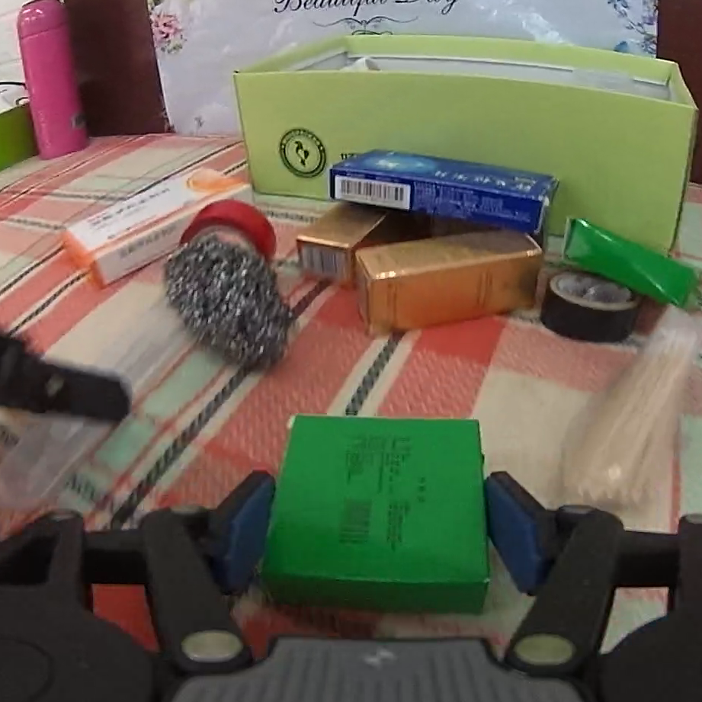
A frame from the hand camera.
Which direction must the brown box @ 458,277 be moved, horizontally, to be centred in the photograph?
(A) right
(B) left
B
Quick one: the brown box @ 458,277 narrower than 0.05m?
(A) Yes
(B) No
A
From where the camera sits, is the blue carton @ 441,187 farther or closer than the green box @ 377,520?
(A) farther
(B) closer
A
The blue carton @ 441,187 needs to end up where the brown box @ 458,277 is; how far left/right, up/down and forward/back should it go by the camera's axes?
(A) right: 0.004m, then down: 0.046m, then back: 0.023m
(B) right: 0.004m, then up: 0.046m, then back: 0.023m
A
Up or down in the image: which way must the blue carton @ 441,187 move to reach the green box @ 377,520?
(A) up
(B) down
B
